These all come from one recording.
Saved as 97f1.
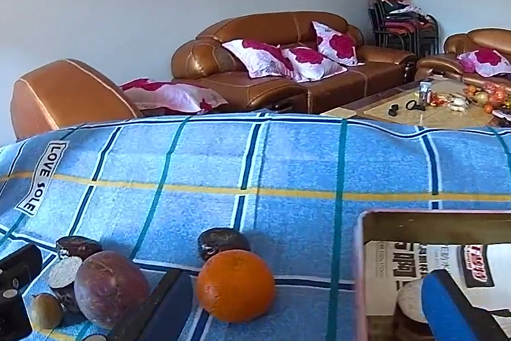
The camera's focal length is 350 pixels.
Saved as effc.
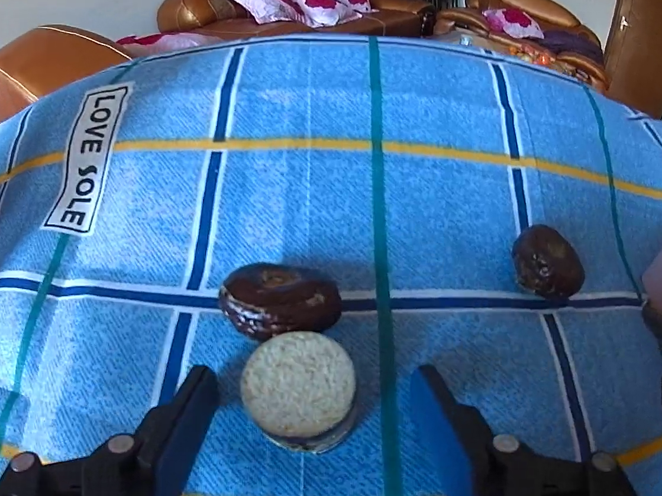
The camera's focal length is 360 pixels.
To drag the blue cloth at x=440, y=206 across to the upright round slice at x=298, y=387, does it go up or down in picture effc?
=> Down.
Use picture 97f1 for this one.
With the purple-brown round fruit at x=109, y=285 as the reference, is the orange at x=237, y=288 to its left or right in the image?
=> Right.
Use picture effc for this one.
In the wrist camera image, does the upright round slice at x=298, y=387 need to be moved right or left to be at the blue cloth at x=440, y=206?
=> Right.
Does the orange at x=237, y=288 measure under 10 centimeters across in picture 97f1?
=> Yes.
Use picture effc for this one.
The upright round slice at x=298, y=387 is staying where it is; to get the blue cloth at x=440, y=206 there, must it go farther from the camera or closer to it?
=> Closer.
